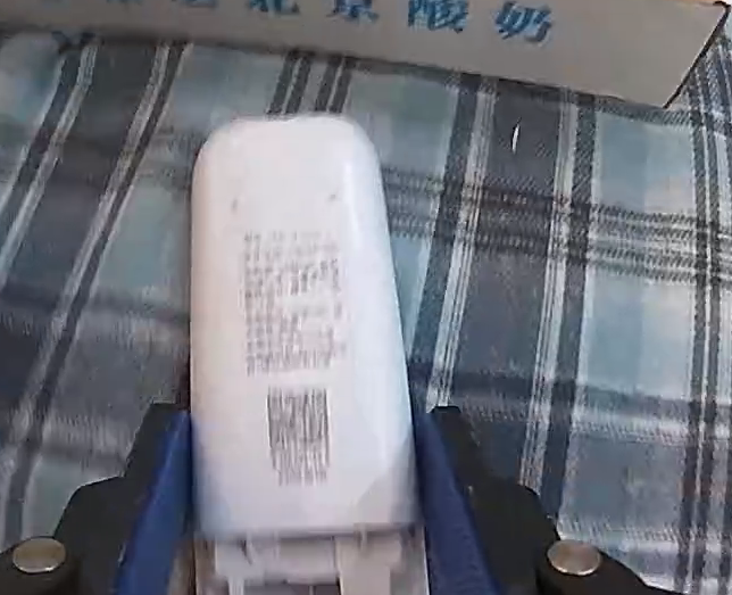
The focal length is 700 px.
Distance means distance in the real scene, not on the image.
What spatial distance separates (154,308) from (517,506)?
0.280 ft

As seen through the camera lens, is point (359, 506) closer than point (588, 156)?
Yes

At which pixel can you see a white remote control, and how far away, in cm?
(292, 348), 12.0 cm

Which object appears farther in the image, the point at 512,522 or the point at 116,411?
the point at 116,411

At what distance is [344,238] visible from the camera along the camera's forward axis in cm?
13.3

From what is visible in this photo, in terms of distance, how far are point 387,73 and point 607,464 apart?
102 mm

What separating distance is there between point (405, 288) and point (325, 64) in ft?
0.198

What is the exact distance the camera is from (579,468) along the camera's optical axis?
0.428 feet

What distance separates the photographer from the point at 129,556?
0.079 meters

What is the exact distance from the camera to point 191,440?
116 mm

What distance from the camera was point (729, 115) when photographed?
16.1 cm

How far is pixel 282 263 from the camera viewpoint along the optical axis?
0.423ft

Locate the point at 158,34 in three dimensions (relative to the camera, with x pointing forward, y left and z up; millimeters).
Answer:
(164, 52, 67)

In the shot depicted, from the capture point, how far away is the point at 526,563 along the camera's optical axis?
0.081 metres

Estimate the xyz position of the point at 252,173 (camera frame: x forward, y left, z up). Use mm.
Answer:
(138, 23, 25)

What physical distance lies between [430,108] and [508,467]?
0.271ft

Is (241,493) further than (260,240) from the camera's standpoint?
No

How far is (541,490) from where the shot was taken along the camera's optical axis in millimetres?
129
